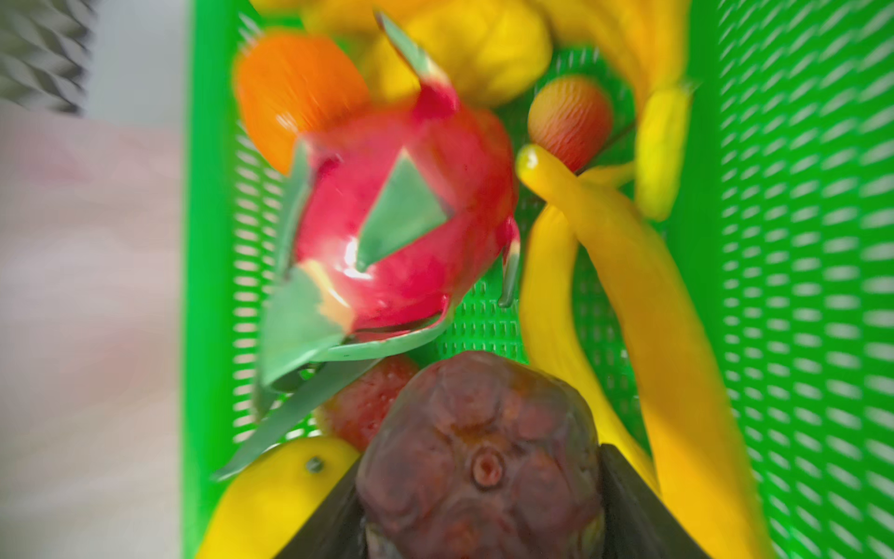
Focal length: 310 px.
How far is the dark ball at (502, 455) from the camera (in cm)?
7.4
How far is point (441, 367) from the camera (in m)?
0.08
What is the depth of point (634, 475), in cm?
7.4
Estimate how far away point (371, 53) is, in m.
0.16
